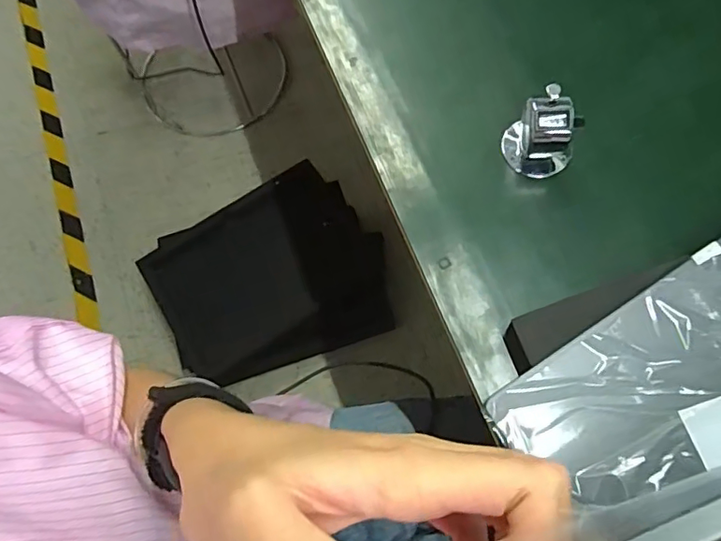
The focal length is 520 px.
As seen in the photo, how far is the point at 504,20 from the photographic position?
474mm

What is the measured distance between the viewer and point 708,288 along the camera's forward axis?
33.5cm

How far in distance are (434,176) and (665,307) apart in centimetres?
19.3

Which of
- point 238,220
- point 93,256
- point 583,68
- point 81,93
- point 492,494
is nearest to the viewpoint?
point 492,494

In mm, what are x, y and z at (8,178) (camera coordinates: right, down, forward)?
(-938, -246, 1430)

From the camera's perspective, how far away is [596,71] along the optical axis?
1.476 feet

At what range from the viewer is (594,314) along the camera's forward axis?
340 millimetres

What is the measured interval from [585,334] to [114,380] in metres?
0.29

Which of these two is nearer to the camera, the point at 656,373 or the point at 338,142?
the point at 656,373

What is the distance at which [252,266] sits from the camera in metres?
1.11

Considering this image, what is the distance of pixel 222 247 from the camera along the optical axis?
110.1 cm

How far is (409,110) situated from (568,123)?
0.13 m

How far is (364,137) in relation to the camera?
43.3 centimetres

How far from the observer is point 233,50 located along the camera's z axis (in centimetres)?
122.8

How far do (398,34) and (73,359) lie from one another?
0.38 meters

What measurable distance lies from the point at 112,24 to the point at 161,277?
47.3cm

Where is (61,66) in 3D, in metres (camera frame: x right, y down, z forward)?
(-0.871, -0.593, 1.556)

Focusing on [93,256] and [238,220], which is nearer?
[238,220]

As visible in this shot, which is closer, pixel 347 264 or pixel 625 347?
pixel 625 347

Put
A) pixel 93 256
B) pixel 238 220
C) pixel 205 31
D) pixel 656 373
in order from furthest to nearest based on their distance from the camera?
1. pixel 93 256
2. pixel 238 220
3. pixel 205 31
4. pixel 656 373

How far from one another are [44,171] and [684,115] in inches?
58.62

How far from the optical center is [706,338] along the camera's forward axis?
1.051ft

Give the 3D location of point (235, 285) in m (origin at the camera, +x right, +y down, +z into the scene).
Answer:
(-0.261, 0.032, 1.105)
